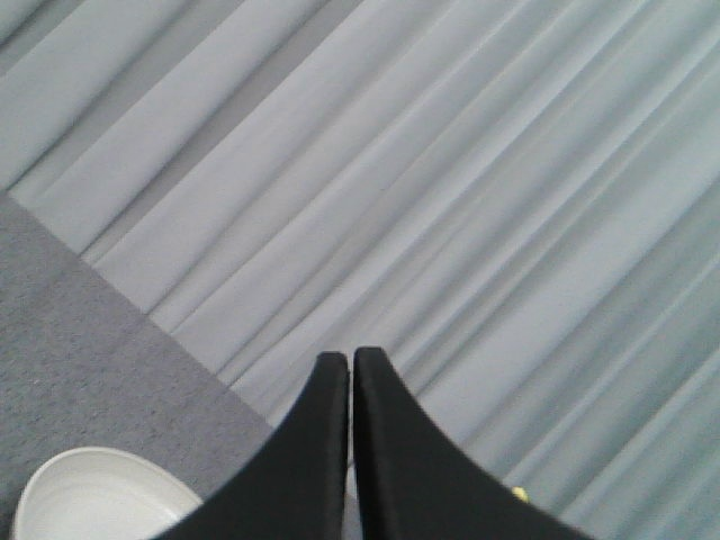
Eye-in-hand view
**Question:** In three-dimensional space, how far apart are the spot at column 540, row 489 and the spot at column 90, row 456? Round it.
**Answer:** 75 cm

**Question:** The spot at column 540, row 489: less than 70 cm from camera? Yes or no?
**Answer:** no

**Question:** Taking 200 cm as the threshold, is the spot at column 443, row 167 beyond it from the camera? Yes or no?
**Answer:** no

**Question:** Which is closer: the spot at column 372, row 478, the spot at column 90, row 456?
**Answer:** the spot at column 372, row 478

**Question:** Along the viewing direction, how far away is the spot at column 151, row 246? Round it.
**Answer:** 77 cm

